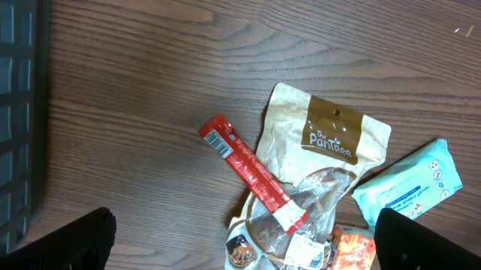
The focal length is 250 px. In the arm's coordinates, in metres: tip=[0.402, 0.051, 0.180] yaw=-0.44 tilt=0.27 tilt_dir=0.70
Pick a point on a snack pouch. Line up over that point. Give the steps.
Snack pouch: pixel (323, 143)
Where the gripper would land: (222, 132)
Error right in the picture ~ 0.109 m
Error up in the picture ~ -0.009 m
Picture right, in the arm's axes = (cos(yaw), sin(yaw)) = (cos(-0.44), sin(-0.44)) = (0.905, -0.426)
Picture up, in the arm's axes = (-sin(yaw), cos(yaw)) = (0.426, 0.905)
Move = error right * picture right + error up * picture up = 0.109 * (0.905, -0.426) + (-0.009) * (0.426, 0.905) = (0.095, -0.055) m
Target = tip + move = (0.402, 0.051) + (0.095, -0.055) = (0.497, -0.004) m
Length of the move = sqrt(0.095**2 + (-0.055)**2) = 0.110 m
Already lined up (within 0.02 m)? 0.110 >= 0.02, so no
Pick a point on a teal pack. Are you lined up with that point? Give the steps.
Teal pack: pixel (419, 181)
Where the gripper would land: (222, 132)
Error right in the picture ~ 0.238 m
Error up in the picture ~ -0.059 m
Picture right, in the arm's axes = (cos(yaw), sin(yaw)) = (cos(-0.44), sin(-0.44)) = (0.905, -0.426)
Picture up, in the arm's axes = (-sin(yaw), cos(yaw)) = (0.426, 0.905)
Move = error right * picture right + error up * picture up = 0.238 * (0.905, -0.426) + (-0.059) * (0.426, 0.905) = (0.190, -0.155) m
Target = tip + move = (0.402, 0.051) + (0.190, -0.155) = (0.592, -0.104) m
Length of the move = sqrt(0.190**2 + (-0.155)**2) = 0.245 m
Lined up (within 0.02 m)? 0.245 >= 0.02, so no
